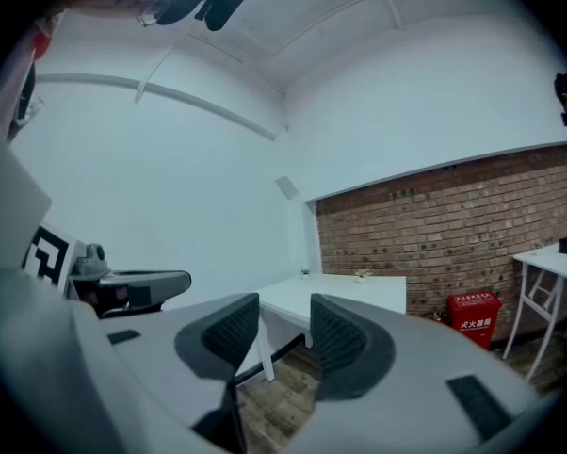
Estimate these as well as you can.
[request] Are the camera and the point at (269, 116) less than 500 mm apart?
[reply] Nope
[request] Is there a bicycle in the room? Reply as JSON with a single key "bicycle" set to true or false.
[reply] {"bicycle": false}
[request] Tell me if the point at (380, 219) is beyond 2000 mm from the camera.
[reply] Nope
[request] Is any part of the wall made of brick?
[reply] Yes, on the right.
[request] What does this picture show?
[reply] A wide-angle view past the two dark-padded jaws of a gripper into a room with white walls, a brick wall section, white tables and a red box on the floor.
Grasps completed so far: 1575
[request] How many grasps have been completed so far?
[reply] 1575 grasps
